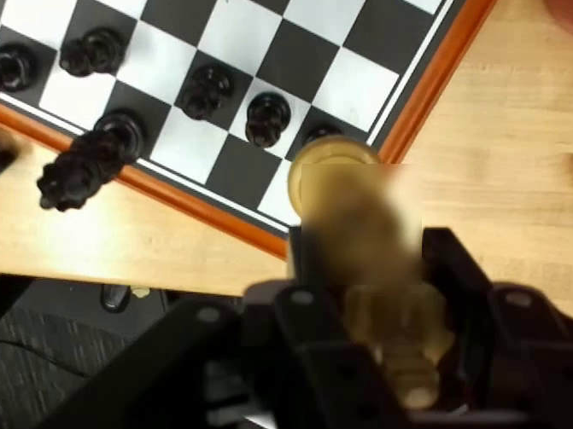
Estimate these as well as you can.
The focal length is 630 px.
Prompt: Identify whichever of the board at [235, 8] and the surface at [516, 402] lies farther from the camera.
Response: The board at [235, 8] lies farther out.

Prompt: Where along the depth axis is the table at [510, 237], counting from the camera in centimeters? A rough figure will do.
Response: 44 cm from the camera.

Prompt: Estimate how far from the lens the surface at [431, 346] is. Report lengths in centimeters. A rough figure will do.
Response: That's 14 cm.

